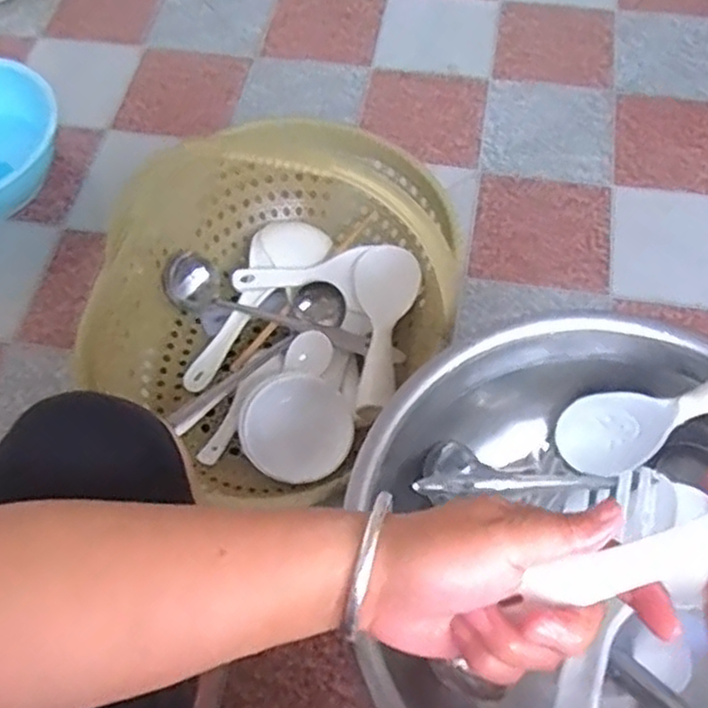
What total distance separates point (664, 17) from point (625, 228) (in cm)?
43.9

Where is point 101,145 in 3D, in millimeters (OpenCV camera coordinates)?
(-362, -299, 1054)

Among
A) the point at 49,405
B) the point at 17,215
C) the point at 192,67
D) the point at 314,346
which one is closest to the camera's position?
the point at 49,405

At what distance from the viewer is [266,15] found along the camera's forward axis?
1.260 meters

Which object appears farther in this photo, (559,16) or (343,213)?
(559,16)

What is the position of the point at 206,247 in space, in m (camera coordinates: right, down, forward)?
(-0.158, -0.114, 0.786)

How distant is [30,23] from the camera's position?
4.149ft

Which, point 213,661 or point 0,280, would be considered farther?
point 0,280

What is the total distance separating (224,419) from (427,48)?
0.785 m

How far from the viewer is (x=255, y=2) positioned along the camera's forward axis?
1256 mm

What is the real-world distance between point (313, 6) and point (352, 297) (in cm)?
67.8

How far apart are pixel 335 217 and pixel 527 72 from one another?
50.7 cm

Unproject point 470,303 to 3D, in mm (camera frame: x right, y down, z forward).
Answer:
(155, -67, 977)

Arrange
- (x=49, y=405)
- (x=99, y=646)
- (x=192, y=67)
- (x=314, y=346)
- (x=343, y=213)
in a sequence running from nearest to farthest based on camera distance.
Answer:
(x=99, y=646) < (x=49, y=405) < (x=314, y=346) < (x=343, y=213) < (x=192, y=67)

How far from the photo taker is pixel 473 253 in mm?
989

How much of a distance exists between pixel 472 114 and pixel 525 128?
8.1 cm

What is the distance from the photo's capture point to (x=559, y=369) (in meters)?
0.596

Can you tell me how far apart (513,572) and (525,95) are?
0.961 meters

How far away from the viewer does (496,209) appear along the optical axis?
1.020 m

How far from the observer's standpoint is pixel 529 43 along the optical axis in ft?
3.831

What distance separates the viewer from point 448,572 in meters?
0.303

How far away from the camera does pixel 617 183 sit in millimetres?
1033

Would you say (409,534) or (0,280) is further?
(0,280)
